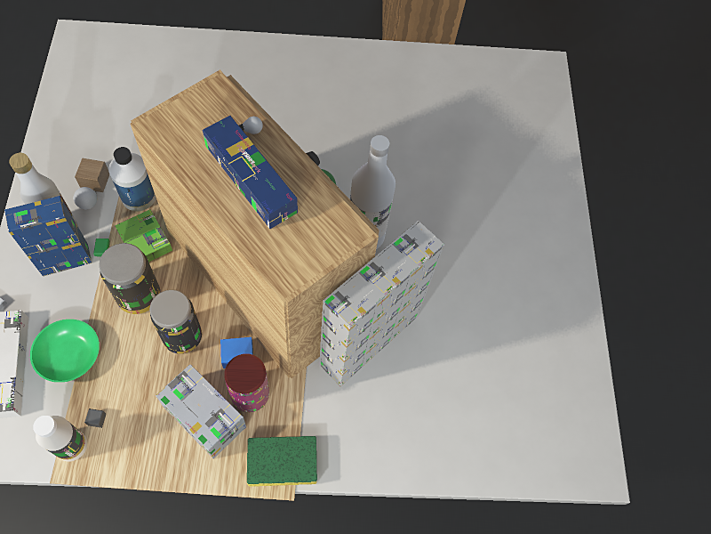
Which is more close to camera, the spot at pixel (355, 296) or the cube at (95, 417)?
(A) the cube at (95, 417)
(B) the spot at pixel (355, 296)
B
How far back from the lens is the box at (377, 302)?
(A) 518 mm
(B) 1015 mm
B
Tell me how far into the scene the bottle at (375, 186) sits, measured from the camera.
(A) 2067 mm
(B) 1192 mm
B
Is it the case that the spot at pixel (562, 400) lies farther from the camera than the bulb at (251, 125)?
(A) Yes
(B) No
A
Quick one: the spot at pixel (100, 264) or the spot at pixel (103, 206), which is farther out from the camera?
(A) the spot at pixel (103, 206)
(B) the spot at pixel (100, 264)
A
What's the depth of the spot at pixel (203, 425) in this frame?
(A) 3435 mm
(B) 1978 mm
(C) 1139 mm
C
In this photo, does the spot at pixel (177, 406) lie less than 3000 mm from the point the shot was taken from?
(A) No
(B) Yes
B
